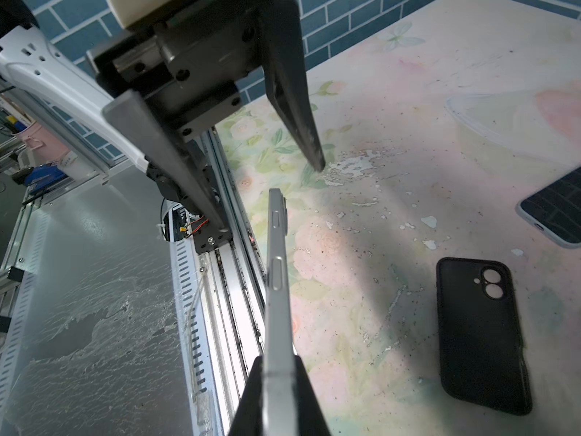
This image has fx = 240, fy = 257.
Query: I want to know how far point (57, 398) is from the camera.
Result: 0.354 m
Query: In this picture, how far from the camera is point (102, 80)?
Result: 0.110 m
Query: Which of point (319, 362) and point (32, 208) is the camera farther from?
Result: point (32, 208)
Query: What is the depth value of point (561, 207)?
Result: 0.336 m
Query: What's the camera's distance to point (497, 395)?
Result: 0.259 m
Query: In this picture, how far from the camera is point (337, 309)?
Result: 0.337 m
